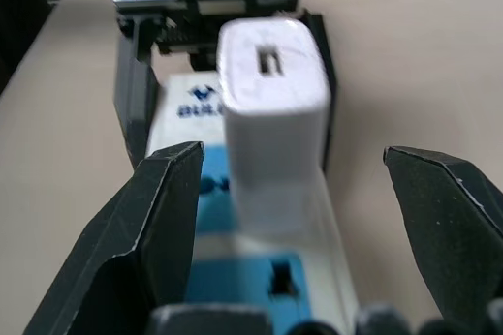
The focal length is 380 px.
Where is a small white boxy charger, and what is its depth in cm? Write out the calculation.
Location: (269, 61)
Opposite edges: (267, 18), (289, 231)
Apparent span = sqrt((289 - 267)^2 + (231 - 18)^2) = 214 px
Actual span: about 6.1 cm
Distance = focal length * actual span / apparent span = 380 * 6.1 / 214 = 10.8 cm
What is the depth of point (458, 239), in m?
0.07
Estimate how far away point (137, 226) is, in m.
0.06
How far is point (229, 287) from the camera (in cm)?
9.7
